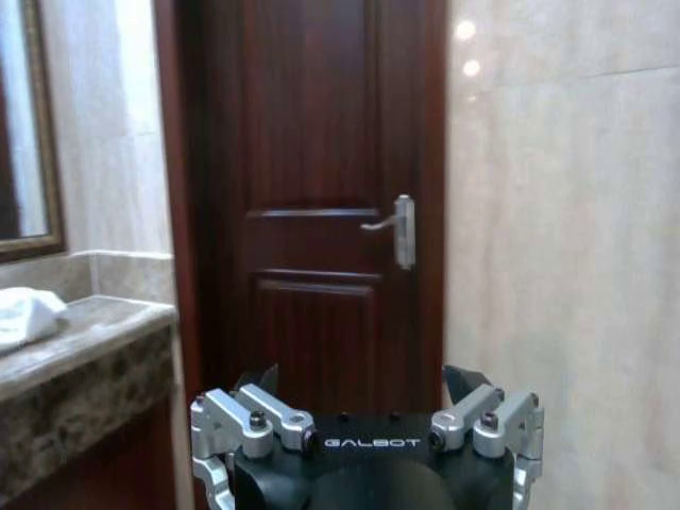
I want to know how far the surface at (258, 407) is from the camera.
~14.4 centimeters
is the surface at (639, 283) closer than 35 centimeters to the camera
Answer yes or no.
No
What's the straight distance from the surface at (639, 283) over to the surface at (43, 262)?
~155.0 centimeters
